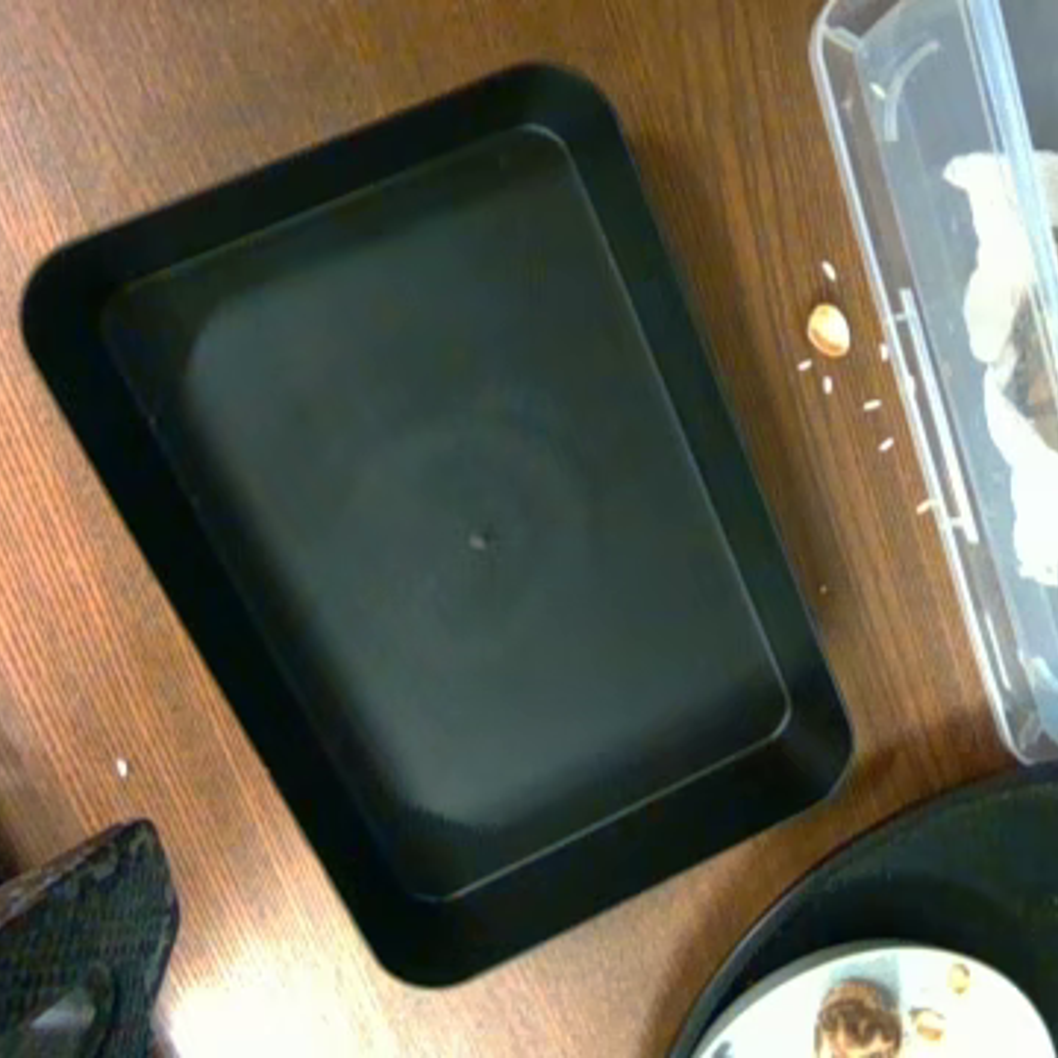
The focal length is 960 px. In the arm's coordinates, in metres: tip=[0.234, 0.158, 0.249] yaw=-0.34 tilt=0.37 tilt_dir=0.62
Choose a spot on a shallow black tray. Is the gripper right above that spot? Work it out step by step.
Shallow black tray: pixel (368, 354)
Spot straight below the gripper: (488, 512)
Gap right in the image ≈ -0.040 m
Gap up in the image ≈ 0.056 m
Image right, in the arm's axes = (cos(yaw), sin(yaw)) = (cos(-0.34), sin(-0.34)) = (0.943, -0.333)
Image up, in the arm's axes = (-sin(yaw), cos(yaw)) = (0.333, 0.943)
Move = gap right · image right + gap up · image up = -0.040 · (0.943, -0.333) + 0.056 · (0.333, 0.943) = (-0.019, 0.066) m
New position = tip + move = (0.234, 0.158) + (-0.019, 0.066) = (0.215, 0.224) m
Length of the move = √((-0.019)² + 0.066²) = 0.069 m
Lined up (within 0.02 m)? 0.069 ≥ 0.02, so no
